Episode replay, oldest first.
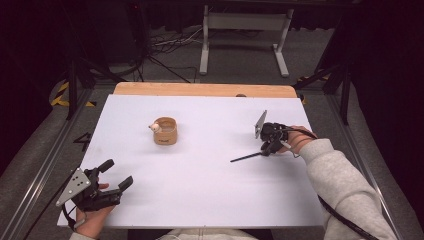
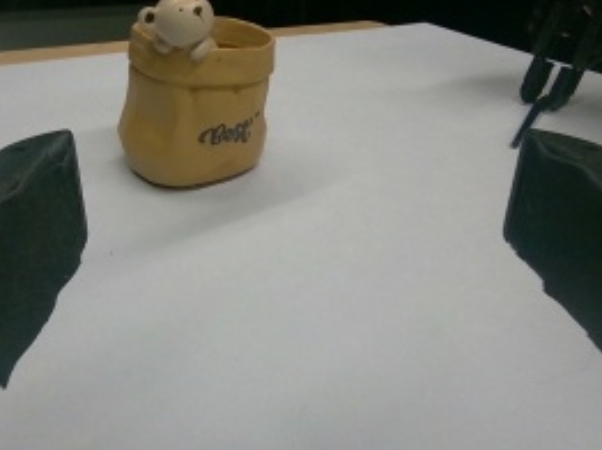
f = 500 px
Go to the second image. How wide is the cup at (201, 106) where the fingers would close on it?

72 millimeters

